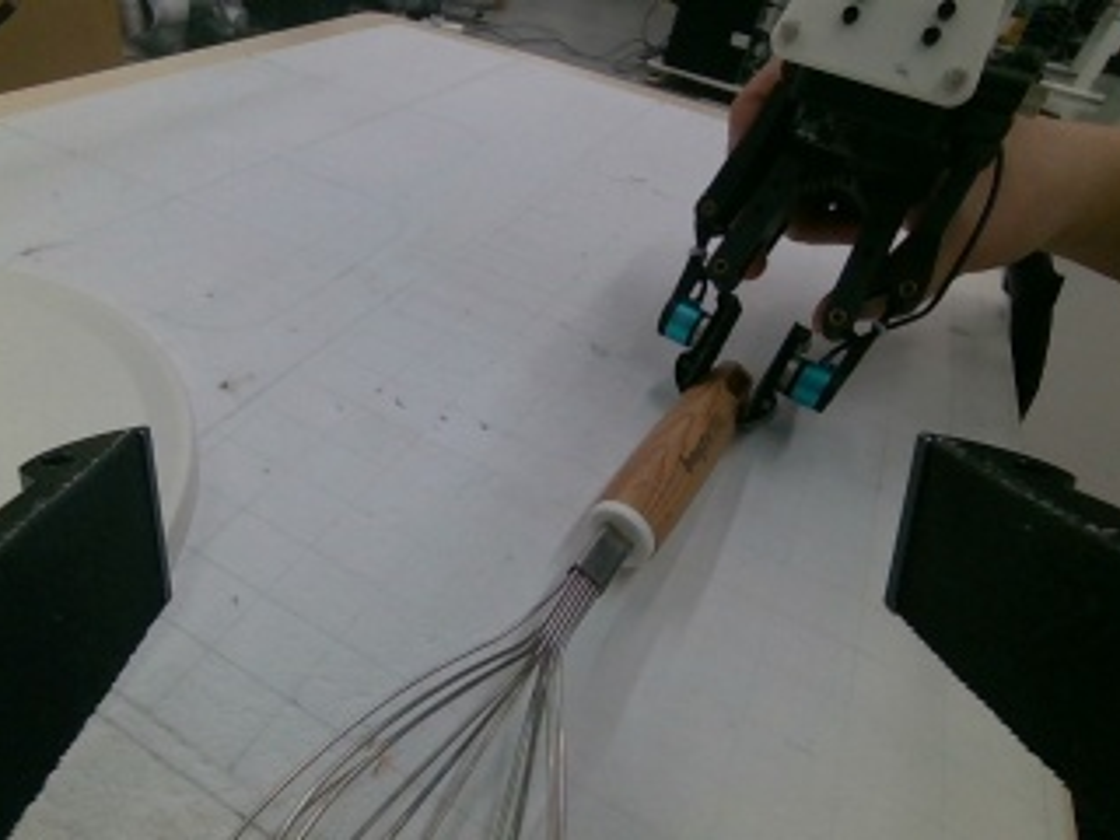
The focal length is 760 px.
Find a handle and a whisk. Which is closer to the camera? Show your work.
Handle: pixel (656, 484), depth ≈ 22.7 cm
Whisk: pixel (418, 775), depth ≈ 16.7 cm
Depths: 16.7 < 22.7
Closer: whisk
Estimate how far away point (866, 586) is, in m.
0.23
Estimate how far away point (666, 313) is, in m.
0.28
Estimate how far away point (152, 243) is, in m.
0.32
